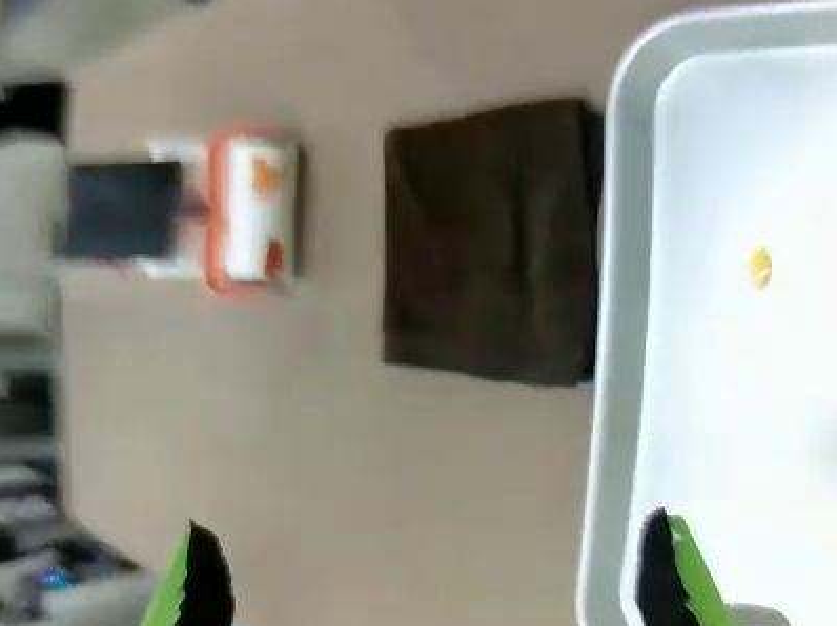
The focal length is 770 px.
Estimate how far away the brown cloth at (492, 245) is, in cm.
46.7
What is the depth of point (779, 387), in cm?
34.7
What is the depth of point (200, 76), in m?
0.687
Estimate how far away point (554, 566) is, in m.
0.441
